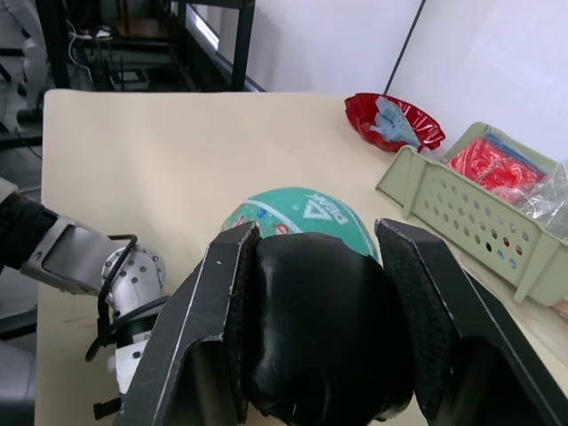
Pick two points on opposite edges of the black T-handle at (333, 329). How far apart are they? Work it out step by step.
Actual size: about 3.4 cm
Edges: (249, 329), (406, 329)
Size in the image = 406 - 249 = 157 px
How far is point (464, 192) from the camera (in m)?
0.50
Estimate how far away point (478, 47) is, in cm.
79.6
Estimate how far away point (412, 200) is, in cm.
56.5
